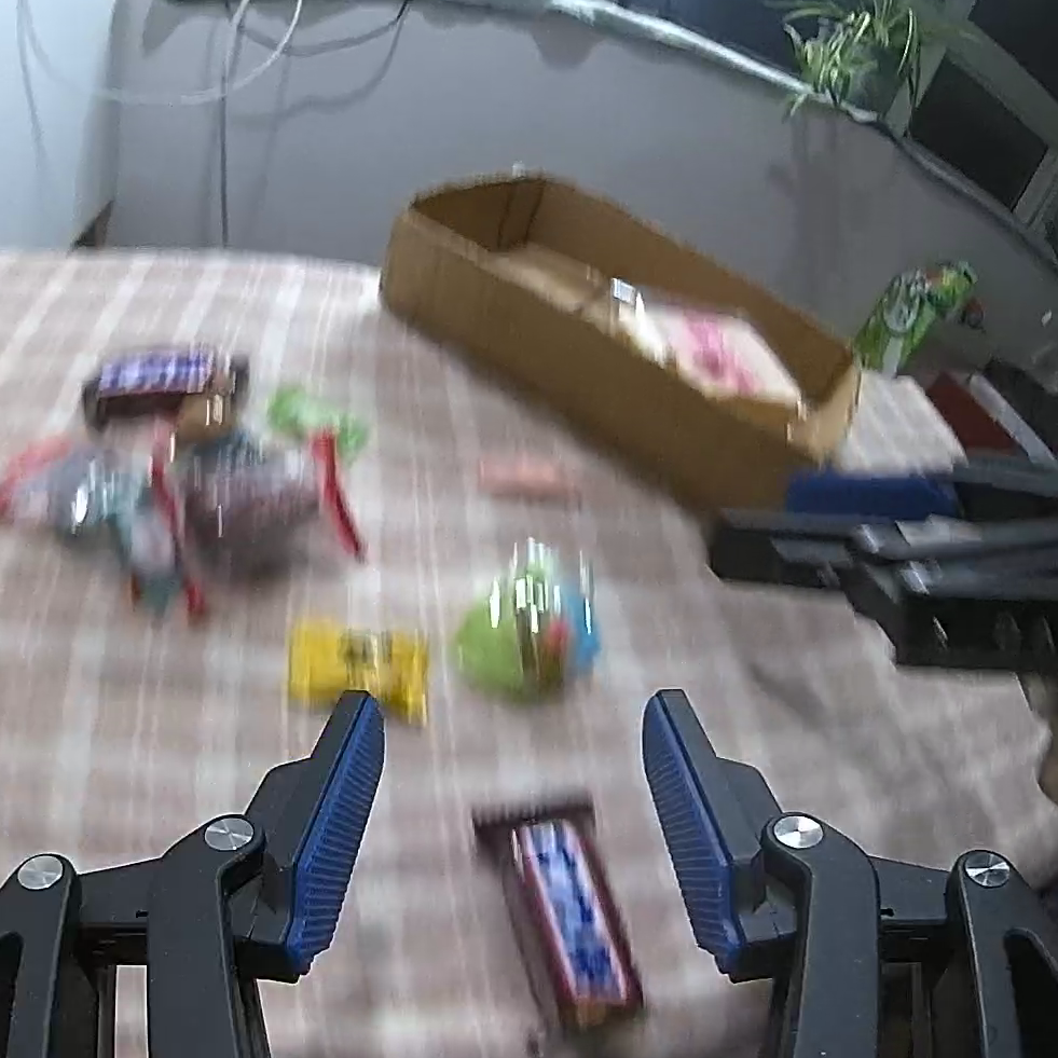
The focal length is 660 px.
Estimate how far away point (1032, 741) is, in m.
0.282
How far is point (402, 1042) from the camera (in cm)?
14.0
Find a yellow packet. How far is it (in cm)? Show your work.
Position in the image: (359, 663)
Edge pixels: (287, 659), (428, 679)
Apparent span = sqrt((428 - 287)^2 + (679 - 659)^2) = 142 px
Actual span: about 4.7 cm
Distance from the camera = focal length * actual span / apparent span = 660 * 4.7 / 142 = 21.8 cm
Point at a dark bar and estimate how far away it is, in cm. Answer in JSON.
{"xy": [165, 380], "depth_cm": 25.4}
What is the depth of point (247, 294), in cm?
33.2
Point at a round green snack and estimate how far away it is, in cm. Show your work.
Position in the image: (527, 637)
Edge pixels: (480, 595), (589, 669)
Apparent span = sqrt((589 - 480)^2 + (669 - 595)^2) = 132 px
Actual span: about 4.7 cm
Distance from the camera = focal length * actual span / apparent span = 660 * 4.7 / 132 = 23.5 cm
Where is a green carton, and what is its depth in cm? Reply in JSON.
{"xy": [914, 313], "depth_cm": 83.9}
